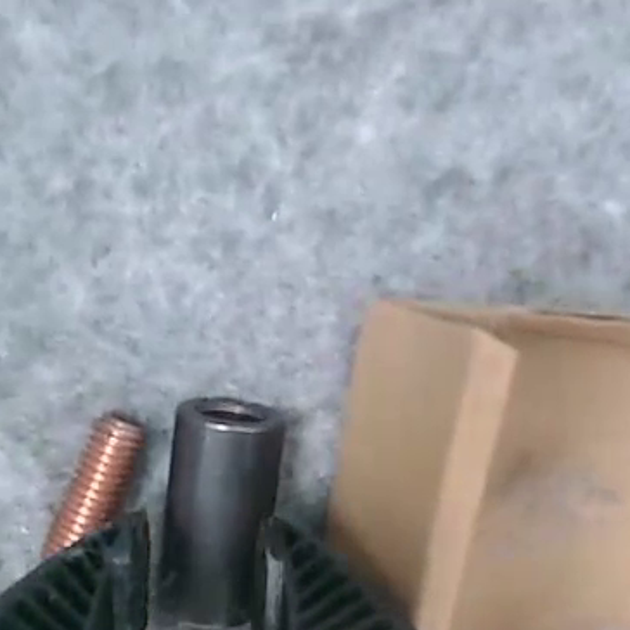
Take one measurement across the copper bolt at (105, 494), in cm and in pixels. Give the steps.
Real span ≈ 1.0 cm
Endpoints: (71, 480), (125, 503)
Span in pixels = √((125 − 71)² + (503 − 480)²) = 59 px
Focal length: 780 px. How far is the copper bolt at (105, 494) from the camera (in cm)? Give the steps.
Distance = focal length × real span / span in pixels = 780 × 1.0 / 59 = 13.2 cm
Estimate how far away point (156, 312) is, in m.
0.13
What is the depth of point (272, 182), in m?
0.13
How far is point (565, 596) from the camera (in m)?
0.15
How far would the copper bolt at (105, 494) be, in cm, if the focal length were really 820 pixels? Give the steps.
Distance = focal length × real span / span in pixels = 820 × 1.0 / 59 = 13.9 cm
